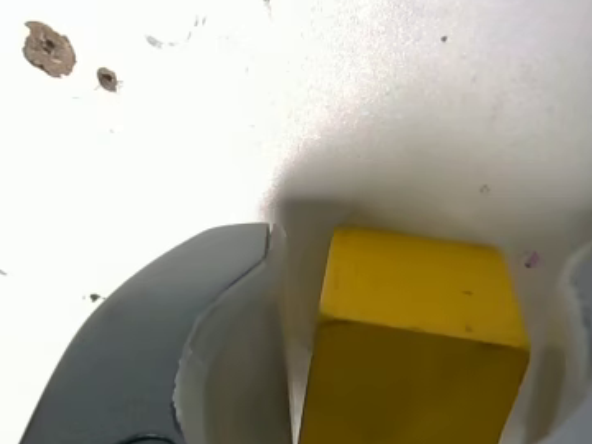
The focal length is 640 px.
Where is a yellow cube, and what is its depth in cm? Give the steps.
Position in the image: (413, 372)
Edge pixels: (313, 344), (523, 375)
Size in pixels = sqrt((523 - 313)^2 + (375 - 344)^2) = 212 px
Actual size: about 3.8 cm
Depth = focal length * actual size / size in pixels = 640 * 3.8 / 212 = 11.5 cm
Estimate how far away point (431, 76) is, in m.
0.13
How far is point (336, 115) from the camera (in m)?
0.14
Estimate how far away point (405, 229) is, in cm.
15.2
